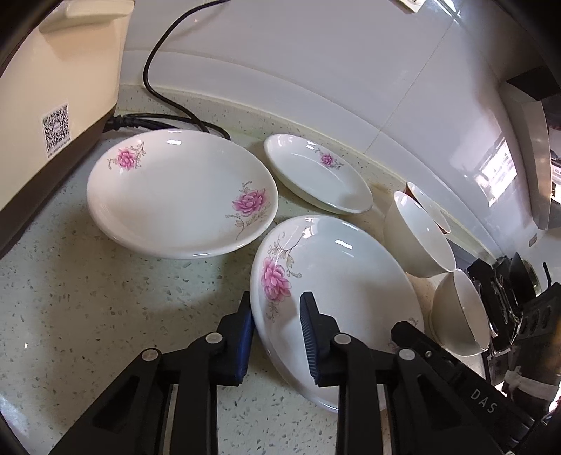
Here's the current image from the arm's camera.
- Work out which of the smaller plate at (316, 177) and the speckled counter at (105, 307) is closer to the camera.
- It looks like the speckled counter is nearer.
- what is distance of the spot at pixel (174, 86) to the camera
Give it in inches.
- 8.6 inches, roughly.
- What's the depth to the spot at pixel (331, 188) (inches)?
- Roughly 10.5 inches from the viewpoint.
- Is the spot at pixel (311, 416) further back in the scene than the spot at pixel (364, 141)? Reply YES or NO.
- NO
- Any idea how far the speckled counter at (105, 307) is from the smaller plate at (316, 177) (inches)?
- Close to 10.2 inches.
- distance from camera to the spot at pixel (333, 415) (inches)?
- 3.9 inches from the camera.
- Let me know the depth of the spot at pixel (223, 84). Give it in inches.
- That's 9.1 inches.
